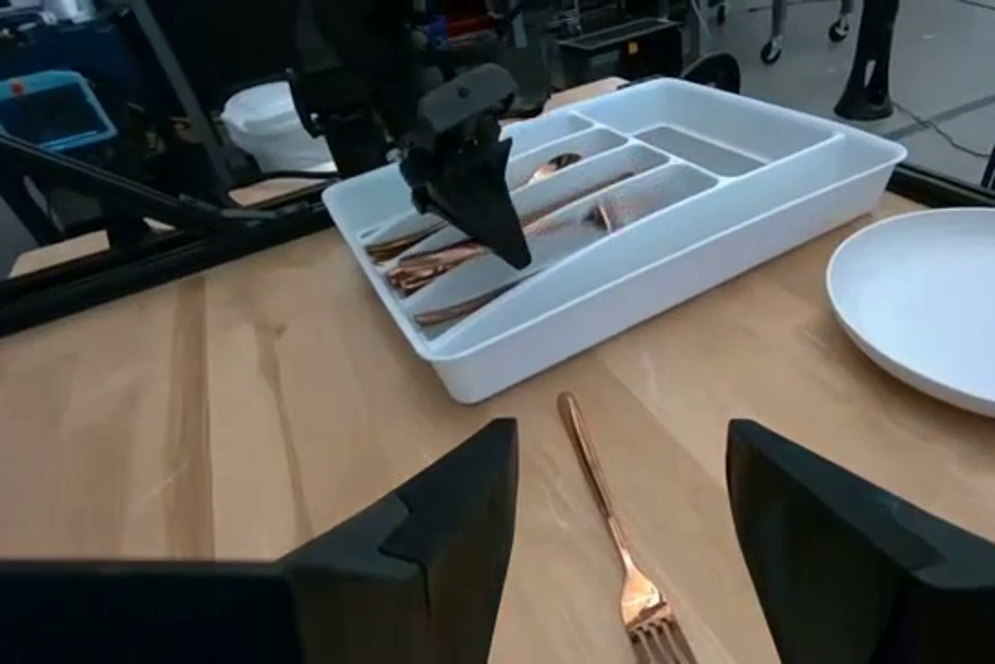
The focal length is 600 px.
What is the projected distance from the fingertips to the fork at (610, 517) along the approach direction? [centimetres]
13.9
In the tool frame, what's the up-or-down component of the offset to the fork at (610, 517) from the tool axis? [centimetres] Count up as positive.
-12.5
